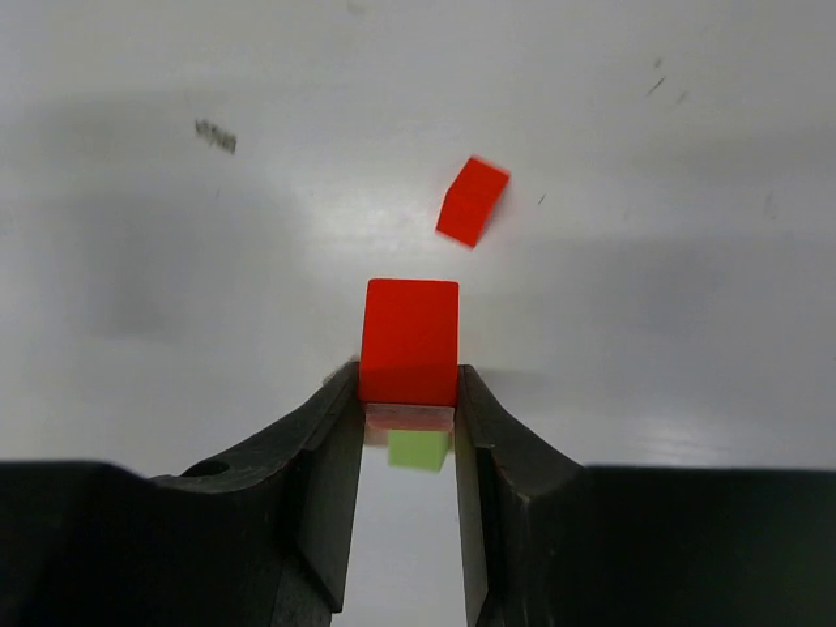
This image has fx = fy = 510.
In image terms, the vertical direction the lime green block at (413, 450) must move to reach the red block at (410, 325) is up.
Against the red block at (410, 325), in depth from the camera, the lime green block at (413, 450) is farther.
